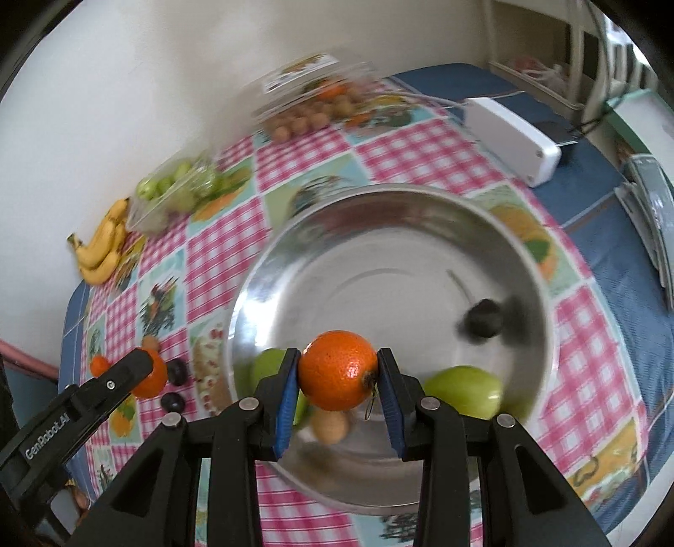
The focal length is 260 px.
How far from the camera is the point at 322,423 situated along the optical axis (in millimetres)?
149

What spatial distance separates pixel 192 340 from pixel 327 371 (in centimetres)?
20.1

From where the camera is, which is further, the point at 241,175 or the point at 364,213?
the point at 241,175

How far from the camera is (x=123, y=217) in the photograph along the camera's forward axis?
0.378 m

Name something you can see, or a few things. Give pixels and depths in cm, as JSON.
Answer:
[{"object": "dark fruit", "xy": [484, 322], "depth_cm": 14.1}, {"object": "tan fruit", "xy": [331, 427], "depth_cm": 14.7}]

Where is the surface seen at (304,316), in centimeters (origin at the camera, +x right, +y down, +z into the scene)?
(-2.5, 2.2, 20.5)

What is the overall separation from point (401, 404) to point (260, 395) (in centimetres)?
4.7

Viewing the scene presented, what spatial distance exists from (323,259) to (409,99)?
279mm

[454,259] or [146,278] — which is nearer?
[454,259]

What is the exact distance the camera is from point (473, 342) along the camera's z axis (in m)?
0.156

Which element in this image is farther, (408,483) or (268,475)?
(268,475)

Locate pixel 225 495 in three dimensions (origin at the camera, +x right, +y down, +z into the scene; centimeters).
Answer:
(-2.4, 4.6, 4.0)

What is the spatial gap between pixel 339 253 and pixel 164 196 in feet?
0.871

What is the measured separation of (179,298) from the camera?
266 mm

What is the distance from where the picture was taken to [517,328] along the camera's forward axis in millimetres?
138

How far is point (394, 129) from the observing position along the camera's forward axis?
0.844ft

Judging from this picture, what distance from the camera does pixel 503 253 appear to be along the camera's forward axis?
0.148 m

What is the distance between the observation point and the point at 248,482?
0.148ft
